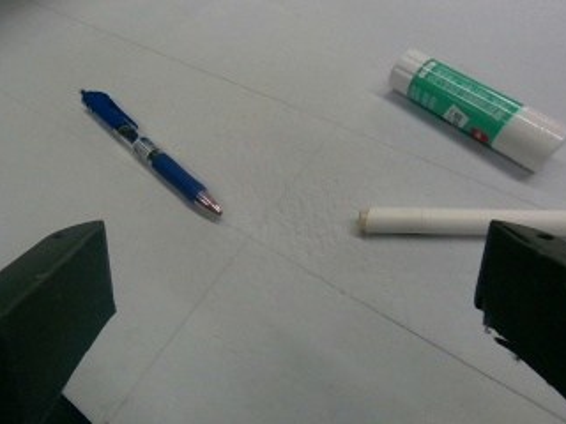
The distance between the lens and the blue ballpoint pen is 10.2 in.
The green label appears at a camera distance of 8.2 in.
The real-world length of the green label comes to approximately 2.1 in.
